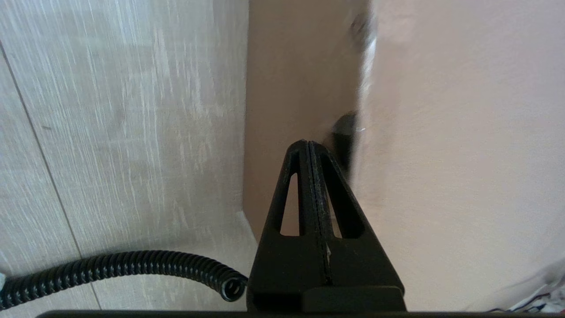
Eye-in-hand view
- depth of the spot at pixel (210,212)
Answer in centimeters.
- Approximately 31.0 centimeters
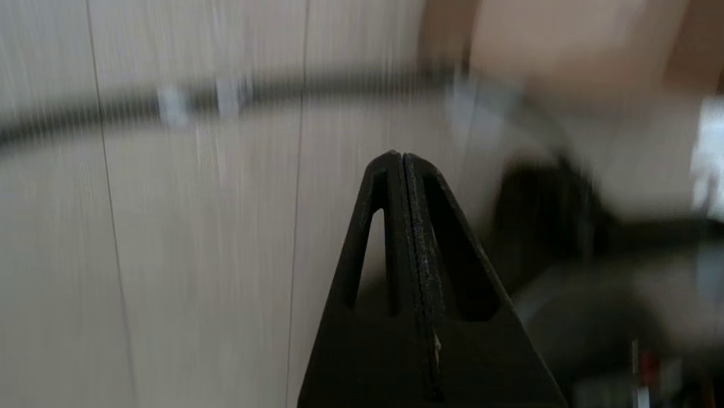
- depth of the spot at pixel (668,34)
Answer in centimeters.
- Approximately 57.9 centimeters
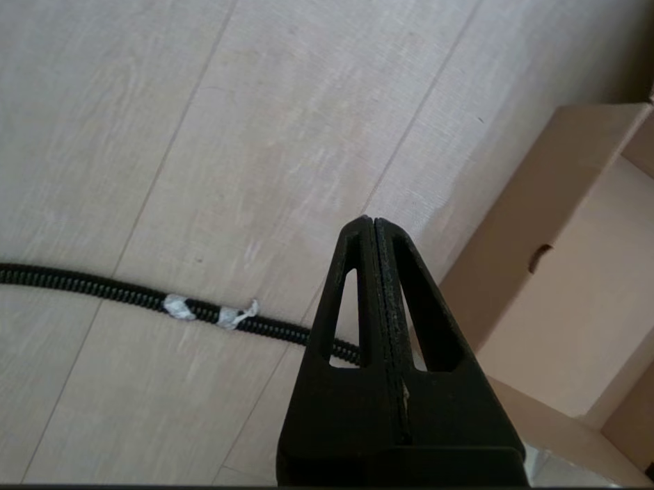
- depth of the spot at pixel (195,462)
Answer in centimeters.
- Approximately 55.9 centimeters
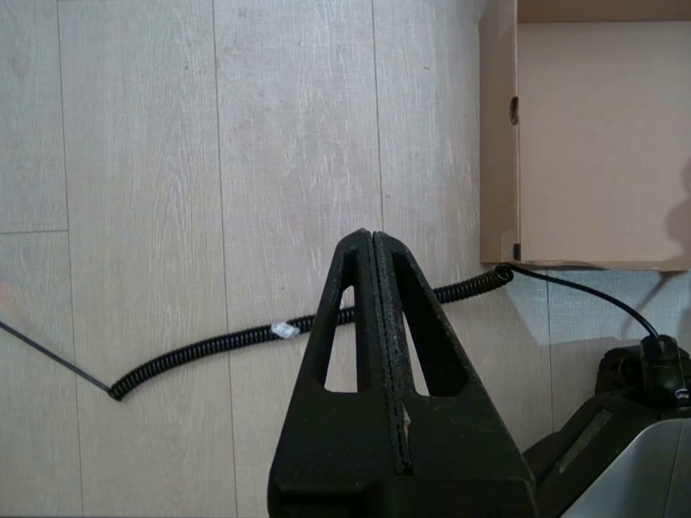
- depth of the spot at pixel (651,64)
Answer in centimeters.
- Approximately 60.6 centimeters
